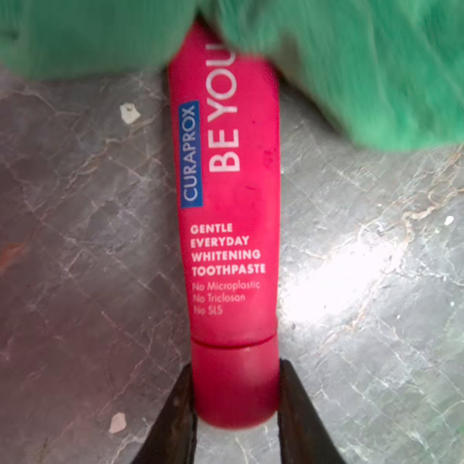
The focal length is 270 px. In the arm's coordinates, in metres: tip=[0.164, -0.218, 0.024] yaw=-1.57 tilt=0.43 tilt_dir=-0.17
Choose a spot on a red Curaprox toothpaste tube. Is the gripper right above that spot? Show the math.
Red Curaprox toothpaste tube: at (224, 85)
Spot straight below the gripper: (237, 374)
Offset right in the image ≈ -0.004 m
Offset up in the image ≈ 0.091 m
Image right, in the arm's axes = (cos(yaw), sin(yaw)) = (cos(-1.57), sin(-1.57)) = (0.001, -1.000)
Image up, in the arm's axes = (-sin(yaw), cos(yaw)) = (1.000, 0.001)
Move = offset right × image right + offset up × image up = -0.004 × (0.001, -1.000) + 0.091 × (1.000, 0.001) = (0.091, 0.004) m
New position = tip + move = (0.164, -0.218) + (0.091, 0.004) = (0.255, -0.214) m
Distance to move = √(0.091² + 0.004²) = 0.091 m
Lined up (within 0.02 m)? 0.091 ≥ 0.02, so no
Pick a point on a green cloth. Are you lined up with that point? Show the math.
Green cloth: at (418, 66)
Spot straight below the gripper: (237, 374)
Offset right in the image ≈ 0.064 m
Offset up in the image ≈ 0.102 m
Image right, in the arm's axes = (cos(yaw), sin(yaw)) = (cos(-1.57), sin(-1.57)) = (0.001, -1.000)
Image up, in the arm's axes = (-sin(yaw), cos(yaw)) = (1.000, 0.001)
Move = offset right × image right + offset up × image up = 0.064 × (0.001, -1.000) + 0.102 × (1.000, 0.001) = (0.102, -0.064) m
New position = tip + move = (0.164, -0.218) + (0.102, -0.064) = (0.266, -0.282) m
Distance to move = √(0.102² + (-0.064)²) = 0.120 m
Lined up (within 0.02 m)? 0.120 ≥ 0.02, so no
